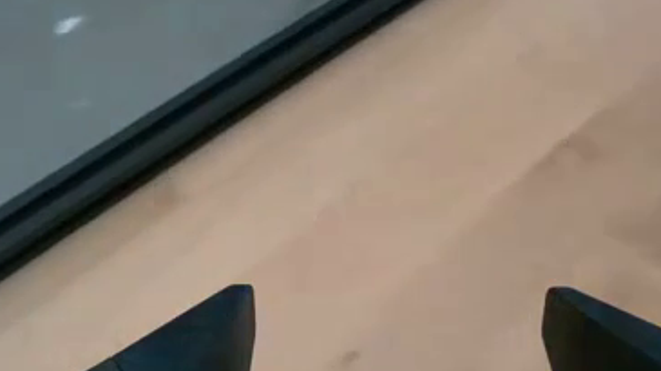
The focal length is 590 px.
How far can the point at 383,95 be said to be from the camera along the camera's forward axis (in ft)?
1.002

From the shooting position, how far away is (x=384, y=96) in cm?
30.5

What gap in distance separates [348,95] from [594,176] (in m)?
0.130

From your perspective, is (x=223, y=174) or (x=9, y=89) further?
(x=9, y=89)

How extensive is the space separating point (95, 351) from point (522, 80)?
24.7 cm

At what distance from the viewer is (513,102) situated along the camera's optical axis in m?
0.307

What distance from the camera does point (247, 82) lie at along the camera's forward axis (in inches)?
11.16

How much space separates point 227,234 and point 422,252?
0.090 m

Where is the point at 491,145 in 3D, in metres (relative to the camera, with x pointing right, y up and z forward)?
(0.081, 0.020, 0.295)

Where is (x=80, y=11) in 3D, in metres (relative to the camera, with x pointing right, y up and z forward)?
(-0.587, 0.407, 1.417)

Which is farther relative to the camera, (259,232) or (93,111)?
(93,111)

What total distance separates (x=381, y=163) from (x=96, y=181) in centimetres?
13.0

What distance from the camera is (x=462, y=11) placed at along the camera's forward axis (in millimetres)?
333

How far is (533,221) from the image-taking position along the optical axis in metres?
0.277

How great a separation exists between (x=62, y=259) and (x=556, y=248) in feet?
0.739

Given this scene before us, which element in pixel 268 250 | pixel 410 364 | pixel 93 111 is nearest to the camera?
pixel 410 364

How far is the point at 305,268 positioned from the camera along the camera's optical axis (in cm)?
26.3

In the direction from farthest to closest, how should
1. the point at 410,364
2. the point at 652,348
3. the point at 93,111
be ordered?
the point at 93,111 → the point at 410,364 → the point at 652,348

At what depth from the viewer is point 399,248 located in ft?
0.881

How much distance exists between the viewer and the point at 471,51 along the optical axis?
32.1cm

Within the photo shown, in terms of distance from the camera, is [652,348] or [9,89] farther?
[9,89]

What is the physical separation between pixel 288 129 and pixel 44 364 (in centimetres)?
15.1

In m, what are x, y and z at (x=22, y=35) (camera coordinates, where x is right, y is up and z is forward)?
(-0.707, 0.344, 1.383)
